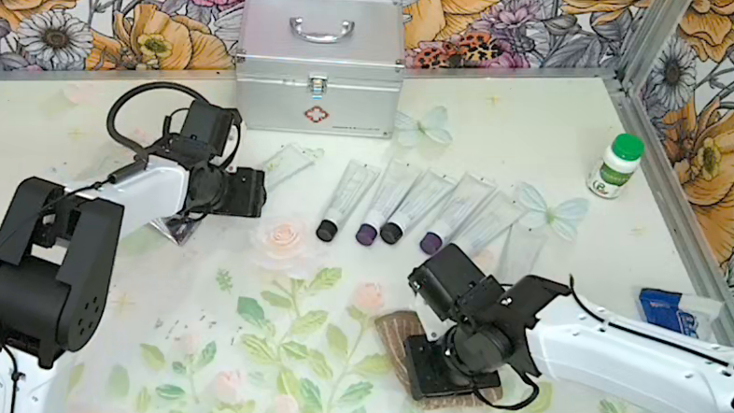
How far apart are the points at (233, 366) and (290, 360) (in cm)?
7.4
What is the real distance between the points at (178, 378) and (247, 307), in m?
0.128
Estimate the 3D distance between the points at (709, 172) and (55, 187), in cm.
96.8
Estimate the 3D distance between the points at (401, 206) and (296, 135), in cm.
20.9
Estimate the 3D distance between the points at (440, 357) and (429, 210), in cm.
31.9
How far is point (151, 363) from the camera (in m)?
0.909
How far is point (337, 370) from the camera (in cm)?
90.3
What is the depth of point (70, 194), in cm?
60.9
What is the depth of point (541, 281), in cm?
65.6
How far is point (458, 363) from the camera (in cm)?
73.8
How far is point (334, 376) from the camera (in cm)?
89.7
